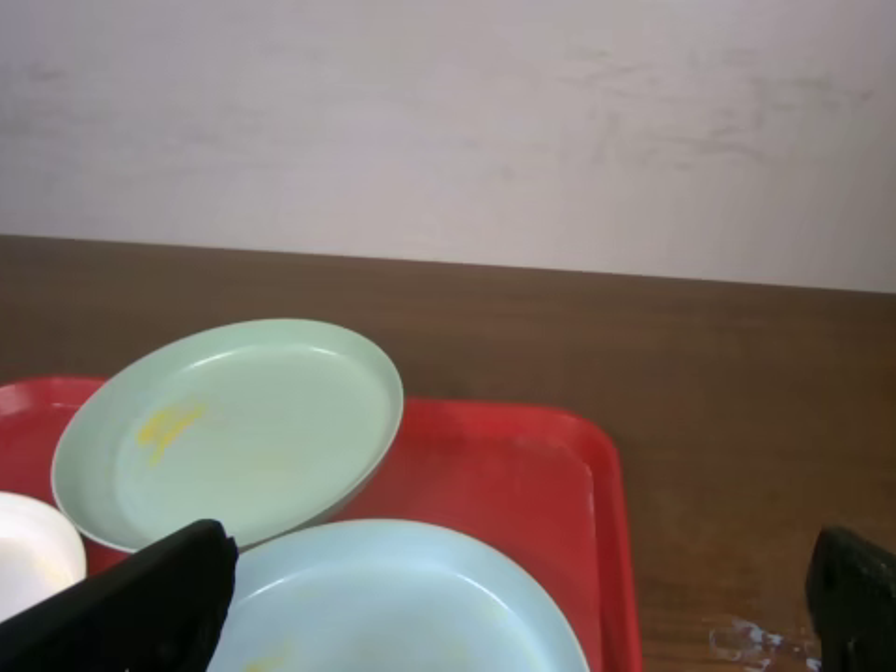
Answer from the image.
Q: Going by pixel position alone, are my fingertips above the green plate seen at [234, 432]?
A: no
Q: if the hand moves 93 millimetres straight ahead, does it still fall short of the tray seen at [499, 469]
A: yes
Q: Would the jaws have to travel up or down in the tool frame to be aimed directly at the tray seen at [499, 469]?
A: down
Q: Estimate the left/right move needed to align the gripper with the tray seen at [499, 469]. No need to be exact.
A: 12 millimetres left
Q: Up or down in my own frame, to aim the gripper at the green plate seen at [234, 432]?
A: down
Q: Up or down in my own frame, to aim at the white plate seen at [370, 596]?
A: down
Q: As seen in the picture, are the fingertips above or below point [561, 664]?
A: above
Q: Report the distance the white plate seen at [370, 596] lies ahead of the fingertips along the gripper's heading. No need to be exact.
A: 125 millimetres
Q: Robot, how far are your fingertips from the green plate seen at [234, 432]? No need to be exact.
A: 318 millimetres
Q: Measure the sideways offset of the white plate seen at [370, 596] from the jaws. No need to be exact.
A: 66 millimetres left
